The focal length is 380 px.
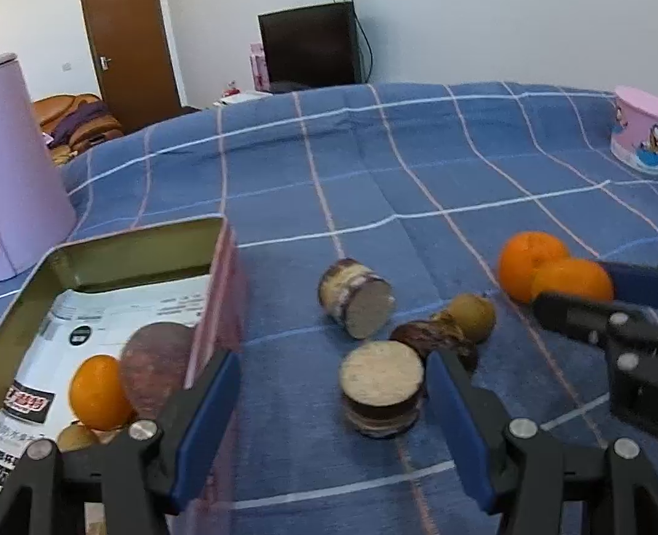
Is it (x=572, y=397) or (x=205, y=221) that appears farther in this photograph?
(x=205, y=221)

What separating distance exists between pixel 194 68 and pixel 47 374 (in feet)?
12.922

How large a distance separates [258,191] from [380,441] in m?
0.262

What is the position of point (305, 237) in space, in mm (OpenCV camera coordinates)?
(-17, -22, 277)

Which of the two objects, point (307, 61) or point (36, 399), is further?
point (307, 61)

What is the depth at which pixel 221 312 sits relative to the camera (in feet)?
0.568

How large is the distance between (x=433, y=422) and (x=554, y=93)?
18.06 inches

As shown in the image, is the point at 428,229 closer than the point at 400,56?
Yes

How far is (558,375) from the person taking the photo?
158 millimetres

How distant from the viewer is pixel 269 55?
188.9 cm

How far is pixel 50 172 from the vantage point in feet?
1.033

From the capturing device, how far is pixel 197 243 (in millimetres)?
233

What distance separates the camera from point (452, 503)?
0.398 ft

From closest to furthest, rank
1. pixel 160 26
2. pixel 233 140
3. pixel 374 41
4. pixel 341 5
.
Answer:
pixel 233 140 → pixel 341 5 → pixel 374 41 → pixel 160 26

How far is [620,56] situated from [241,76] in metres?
2.583

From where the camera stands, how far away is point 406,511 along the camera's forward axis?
0.122 m

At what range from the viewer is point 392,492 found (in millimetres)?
129

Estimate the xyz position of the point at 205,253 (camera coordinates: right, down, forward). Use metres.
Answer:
(-0.081, -0.009, 0.239)

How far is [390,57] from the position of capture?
146.1 centimetres

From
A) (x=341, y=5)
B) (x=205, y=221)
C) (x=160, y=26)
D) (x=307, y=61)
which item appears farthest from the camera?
(x=160, y=26)

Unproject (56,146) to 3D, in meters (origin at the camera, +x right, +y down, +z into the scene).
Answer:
(-2.297, -0.999, 2.441)

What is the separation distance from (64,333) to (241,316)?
13.5cm

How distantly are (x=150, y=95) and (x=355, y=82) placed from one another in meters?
3.197
